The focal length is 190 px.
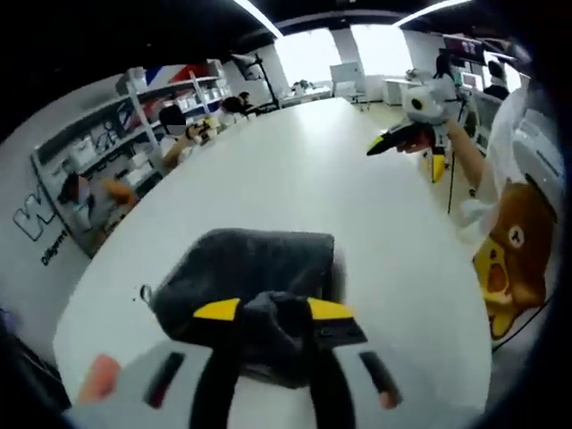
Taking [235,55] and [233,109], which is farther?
[233,109]

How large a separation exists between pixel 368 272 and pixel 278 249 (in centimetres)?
12.1

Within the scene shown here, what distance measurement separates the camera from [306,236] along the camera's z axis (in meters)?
0.238

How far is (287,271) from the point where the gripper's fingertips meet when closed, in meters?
0.080

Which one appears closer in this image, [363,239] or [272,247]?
[272,247]

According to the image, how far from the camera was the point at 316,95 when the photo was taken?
10.569 ft

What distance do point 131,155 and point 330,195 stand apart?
2645mm

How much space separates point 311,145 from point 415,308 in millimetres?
594

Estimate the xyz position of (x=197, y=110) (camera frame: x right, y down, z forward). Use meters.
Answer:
(-1.781, -2.182, 3.202)

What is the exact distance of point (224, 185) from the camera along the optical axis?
22.62 inches

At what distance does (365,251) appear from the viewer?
0.246 metres

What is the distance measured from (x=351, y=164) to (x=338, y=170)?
0.147 ft

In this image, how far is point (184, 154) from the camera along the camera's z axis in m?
1.445

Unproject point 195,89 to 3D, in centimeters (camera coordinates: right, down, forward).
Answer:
(-191.7, -275.2, 314.4)

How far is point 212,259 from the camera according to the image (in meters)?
0.226

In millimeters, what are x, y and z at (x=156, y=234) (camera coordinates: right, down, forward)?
(-381, 59, 478)

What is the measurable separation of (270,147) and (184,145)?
1.169m

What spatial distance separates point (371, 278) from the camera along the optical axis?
21.1 cm

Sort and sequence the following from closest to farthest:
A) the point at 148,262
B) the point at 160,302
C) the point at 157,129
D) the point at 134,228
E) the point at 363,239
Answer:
the point at 160,302 < the point at 363,239 < the point at 148,262 < the point at 134,228 < the point at 157,129

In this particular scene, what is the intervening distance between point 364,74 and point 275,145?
19.486 ft

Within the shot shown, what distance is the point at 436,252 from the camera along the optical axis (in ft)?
0.644

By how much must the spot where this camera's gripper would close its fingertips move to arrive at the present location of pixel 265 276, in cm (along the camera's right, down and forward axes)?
(-1.7, 2.0, 8.5)

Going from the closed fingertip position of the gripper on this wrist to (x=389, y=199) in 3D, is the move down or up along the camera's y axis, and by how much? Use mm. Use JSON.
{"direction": "up", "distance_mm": 79}

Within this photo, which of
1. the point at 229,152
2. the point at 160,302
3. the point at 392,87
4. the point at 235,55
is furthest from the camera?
the point at 392,87

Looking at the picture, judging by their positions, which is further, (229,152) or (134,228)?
(229,152)

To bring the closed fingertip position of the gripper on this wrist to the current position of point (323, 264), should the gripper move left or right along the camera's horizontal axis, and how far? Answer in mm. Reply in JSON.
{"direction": "right", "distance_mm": 44}

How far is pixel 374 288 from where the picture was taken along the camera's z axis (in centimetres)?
20.0
